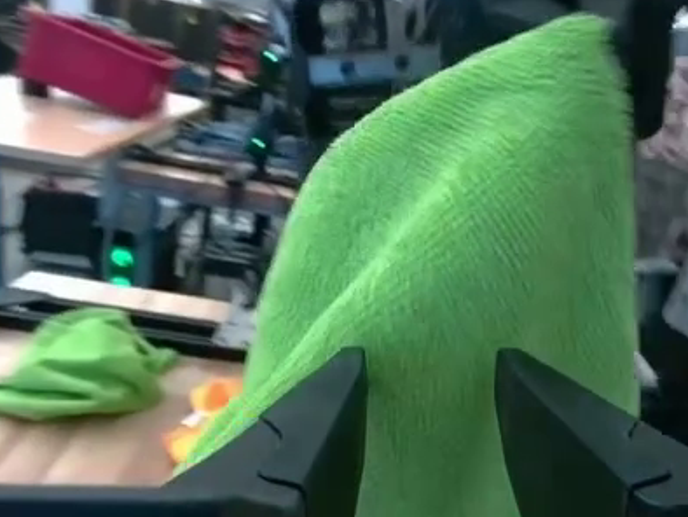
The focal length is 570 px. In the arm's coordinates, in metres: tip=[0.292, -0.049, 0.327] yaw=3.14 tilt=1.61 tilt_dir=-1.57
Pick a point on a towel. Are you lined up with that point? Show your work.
Towel: at (470, 259)
Going straight down, the gripper lands at: (438, 377)
Gap right in the picture: about 0.002 m
Gap up in the picture: about 0.008 m
Picture right, in the arm's axes = (cos(yaw), sin(yaw)) = (cos(3.14), sin(3.14)) = (-1.000, 0.002)
Picture up, in the arm's axes = (-sin(yaw), cos(yaw)) = (-0.002, -1.000)
Move = gap right * picture right + gap up * picture up = 0.002 * (-1.000, 0.002) + 0.008 * (-0.002, -1.000) = (-0.002, -0.008) m
New position = tip + move = (0.292, -0.049) + (-0.002, -0.008) = (0.290, -0.057) m
Length of the move = sqrt((-0.002)^2 + (-0.008)^2) = 0.008 m
Lined up (within 0.02 m)? 0.008 < 0.02, so yes
